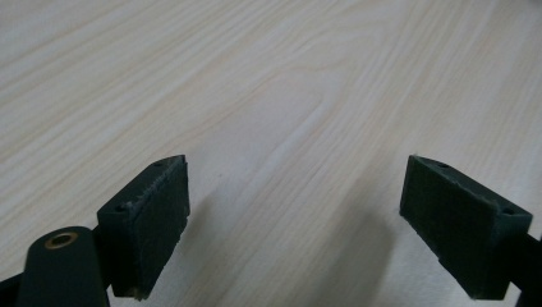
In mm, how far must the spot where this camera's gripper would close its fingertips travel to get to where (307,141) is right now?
18

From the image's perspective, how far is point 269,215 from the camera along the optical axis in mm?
109

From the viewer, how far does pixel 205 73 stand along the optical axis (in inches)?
5.62

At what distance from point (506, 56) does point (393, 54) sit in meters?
0.06

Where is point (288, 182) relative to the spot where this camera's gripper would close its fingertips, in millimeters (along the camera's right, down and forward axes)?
(-2, 4, 2)

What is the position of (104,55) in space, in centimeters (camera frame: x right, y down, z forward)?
(-9.0, -5.3, 14.9)

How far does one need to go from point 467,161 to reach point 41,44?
0.23 metres

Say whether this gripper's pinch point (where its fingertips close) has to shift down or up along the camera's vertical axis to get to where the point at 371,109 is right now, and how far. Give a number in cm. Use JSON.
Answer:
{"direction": "up", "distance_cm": 2.9}

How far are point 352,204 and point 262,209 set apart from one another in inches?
1.42

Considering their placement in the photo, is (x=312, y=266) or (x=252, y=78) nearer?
(x=312, y=266)

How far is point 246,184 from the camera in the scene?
0.12 metres

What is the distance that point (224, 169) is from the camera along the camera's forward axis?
118 millimetres

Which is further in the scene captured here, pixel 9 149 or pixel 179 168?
pixel 9 149

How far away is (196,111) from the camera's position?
0.13 m

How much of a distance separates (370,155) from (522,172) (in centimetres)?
6.5

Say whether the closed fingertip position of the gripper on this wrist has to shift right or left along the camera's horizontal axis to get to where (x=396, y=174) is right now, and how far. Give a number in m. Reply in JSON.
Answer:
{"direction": "right", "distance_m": 0.044}

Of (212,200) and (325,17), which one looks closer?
(212,200)

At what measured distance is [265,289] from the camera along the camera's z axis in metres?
0.10

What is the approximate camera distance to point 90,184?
114 millimetres

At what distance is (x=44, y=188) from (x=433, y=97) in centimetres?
18.1

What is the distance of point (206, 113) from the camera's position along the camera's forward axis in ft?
0.43

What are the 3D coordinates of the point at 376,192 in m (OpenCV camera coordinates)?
(0.043, 0.016, 0.114)

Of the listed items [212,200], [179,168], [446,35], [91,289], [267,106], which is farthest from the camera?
[446,35]

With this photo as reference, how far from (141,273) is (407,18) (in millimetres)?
185

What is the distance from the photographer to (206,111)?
0.13 meters

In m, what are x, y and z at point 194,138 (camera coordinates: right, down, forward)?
(-0.034, -0.007, 0.125)

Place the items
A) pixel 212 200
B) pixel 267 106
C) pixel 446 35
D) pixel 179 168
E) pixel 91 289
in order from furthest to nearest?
1. pixel 446 35
2. pixel 267 106
3. pixel 212 200
4. pixel 179 168
5. pixel 91 289
